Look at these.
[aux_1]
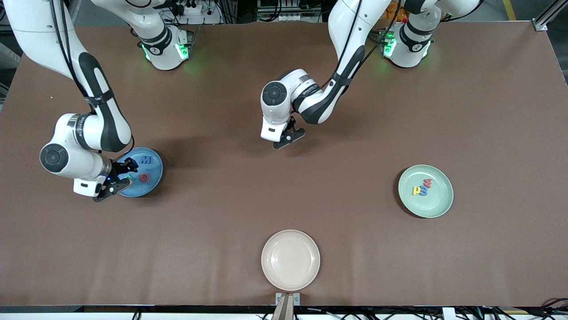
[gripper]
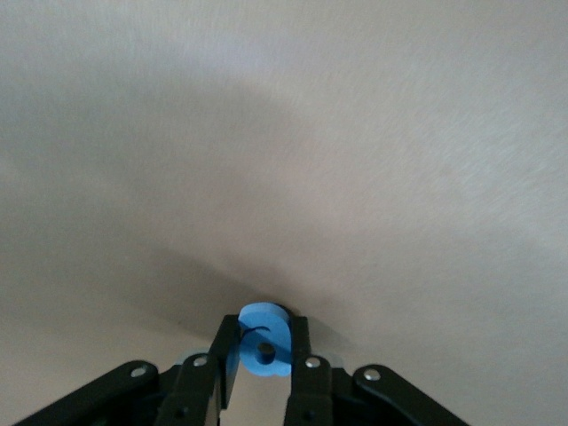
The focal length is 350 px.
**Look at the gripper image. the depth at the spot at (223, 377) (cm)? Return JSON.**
{"answer_cm": 12.5}

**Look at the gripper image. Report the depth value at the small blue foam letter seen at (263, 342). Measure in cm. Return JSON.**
{"answer_cm": 14.9}

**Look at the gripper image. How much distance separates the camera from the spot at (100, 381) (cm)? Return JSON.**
{"answer_cm": 10.4}

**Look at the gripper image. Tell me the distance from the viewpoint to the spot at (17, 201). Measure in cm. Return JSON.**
{"answer_cm": 15.3}

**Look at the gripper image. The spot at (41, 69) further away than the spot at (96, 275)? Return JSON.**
{"answer": false}

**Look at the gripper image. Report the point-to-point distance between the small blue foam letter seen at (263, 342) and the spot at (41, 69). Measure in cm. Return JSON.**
{"answer_cm": 14.6}

